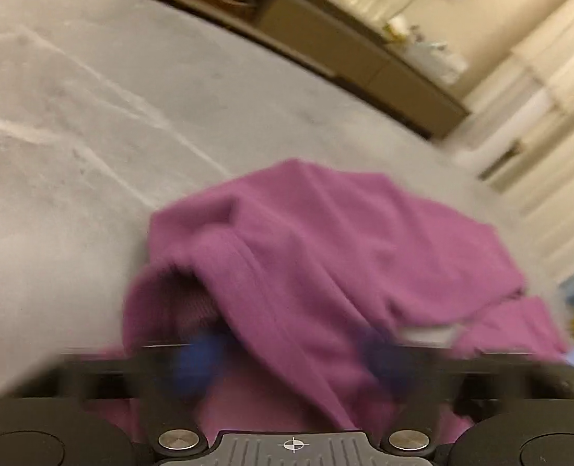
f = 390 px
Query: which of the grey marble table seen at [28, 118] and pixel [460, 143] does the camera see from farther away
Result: pixel [460, 143]
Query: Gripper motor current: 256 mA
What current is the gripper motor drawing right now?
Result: 256 mA
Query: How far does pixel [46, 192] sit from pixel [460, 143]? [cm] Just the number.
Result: 221.4
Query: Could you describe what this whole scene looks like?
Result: A crumpled purple piece of fabric lies on a grey surface with pale streaks, seen from just above the gripper. In the blurry background there is a brown piece of furniture with some small items on top, and pale curtain-like folds hang on the right.
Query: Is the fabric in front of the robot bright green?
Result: No, it's purple.
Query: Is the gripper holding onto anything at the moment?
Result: No, its jaws look open and nothing appears to be gripped between them.
